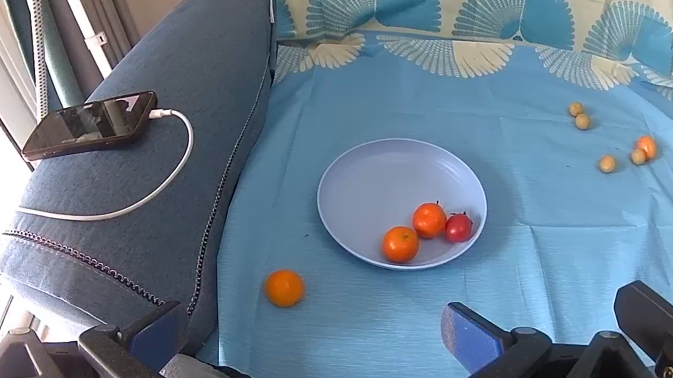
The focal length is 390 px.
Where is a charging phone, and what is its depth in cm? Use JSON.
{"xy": [99, 125], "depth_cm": 34.3}
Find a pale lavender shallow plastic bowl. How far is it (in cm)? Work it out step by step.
Location: (370, 191)
Opposite edges: (317, 204), (486, 204)
Size in the image = 486 - 317 = 169 px
True size ≈ 19.6 cm
Depth = focal length * true size / size in the image = 390 * 19.6 / 169 = 45.2 cm
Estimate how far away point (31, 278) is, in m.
0.249
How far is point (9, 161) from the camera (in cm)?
85.2
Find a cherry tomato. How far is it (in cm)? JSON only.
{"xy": [457, 231], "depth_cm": 40.0}
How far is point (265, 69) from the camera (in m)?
0.632
